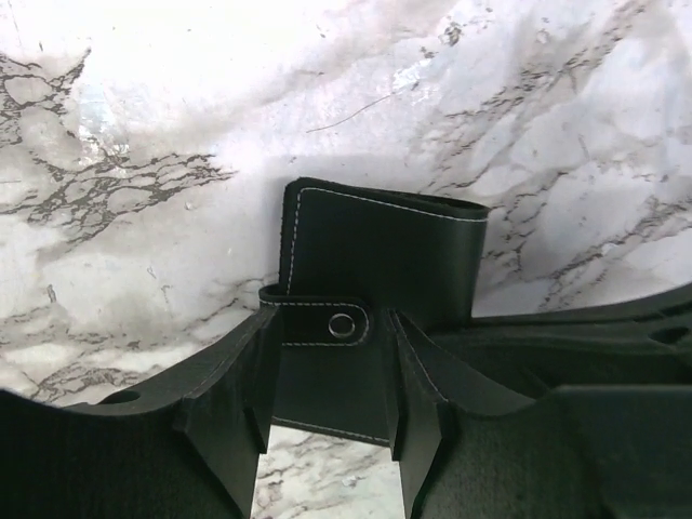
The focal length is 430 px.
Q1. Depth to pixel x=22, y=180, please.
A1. Approx. 0.142 metres.

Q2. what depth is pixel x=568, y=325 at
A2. Approx. 0.145 metres.

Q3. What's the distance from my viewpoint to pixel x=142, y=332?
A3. Approx. 0.167 metres.

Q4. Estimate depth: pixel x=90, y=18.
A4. Approx. 0.134 metres.

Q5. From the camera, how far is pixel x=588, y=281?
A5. Approx. 0.220 metres.

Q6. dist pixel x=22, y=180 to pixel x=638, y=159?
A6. Approx. 0.262 metres.

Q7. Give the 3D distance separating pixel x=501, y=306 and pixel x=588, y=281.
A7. Approx. 0.052 metres.

